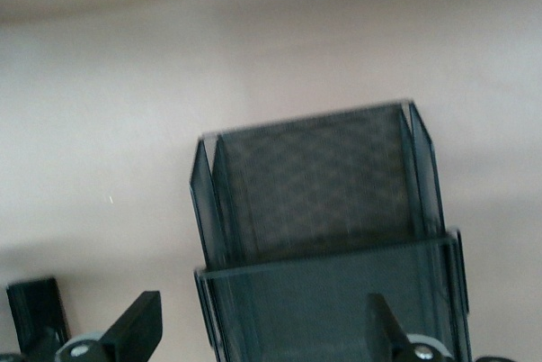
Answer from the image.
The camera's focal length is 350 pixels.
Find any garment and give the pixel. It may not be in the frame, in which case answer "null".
null
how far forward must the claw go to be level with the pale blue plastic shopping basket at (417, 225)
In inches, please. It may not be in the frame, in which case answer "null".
null
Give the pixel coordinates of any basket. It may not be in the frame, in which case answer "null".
(324, 228)
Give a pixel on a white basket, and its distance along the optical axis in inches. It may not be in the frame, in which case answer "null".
null
